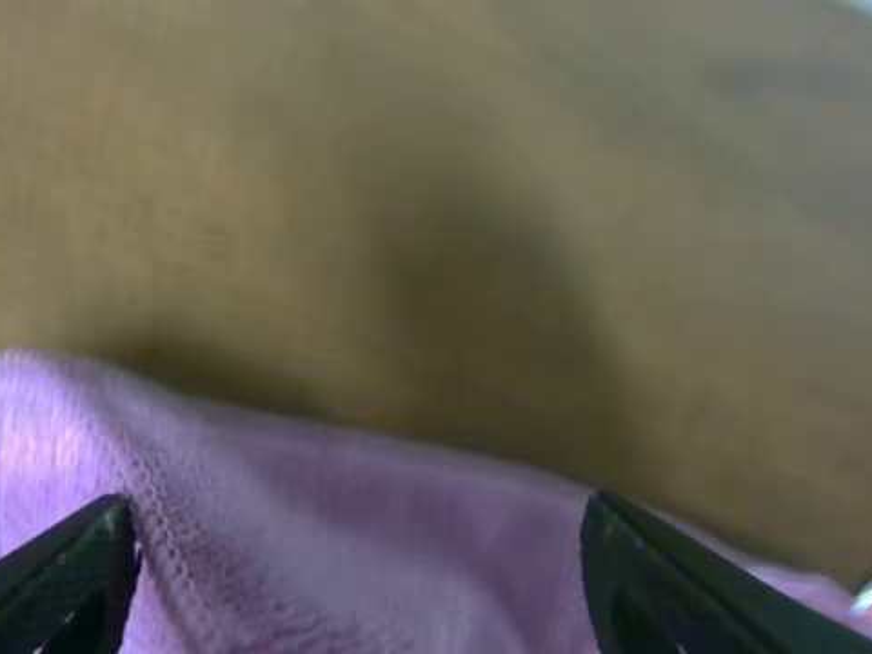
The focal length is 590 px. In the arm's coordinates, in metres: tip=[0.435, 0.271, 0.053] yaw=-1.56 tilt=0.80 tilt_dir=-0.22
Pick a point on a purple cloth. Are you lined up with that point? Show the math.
Purple cloth: at (342, 542)
Going straight down, the gripper lands at: (298, 539)
Error right in the image ≈ 0.011 m
Error up in the image ≈ -0.001 m
Image right, in the arm's axes = (cos(yaw), sin(yaw)) = (cos(-1.56), sin(-1.56)) = (0.011, -1.000)
Image up, in the arm's axes = (-sin(yaw), cos(yaw)) = (1.000, 0.011)
Move = error right × image right + error up × image up = 0.011 × (0.011, -1.000) + (-0.001) × (1.000, 0.011) = (-0.001, -0.011) m
Target = tip + move = (0.435, 0.271) + (-0.001, -0.011) = (0.434, 0.260) m
Length of the move = √((-0.001)² + (-0.011)²) = 0.011 m
Lined up (within 0.02 m)? 0.011 < 0.02, so yes
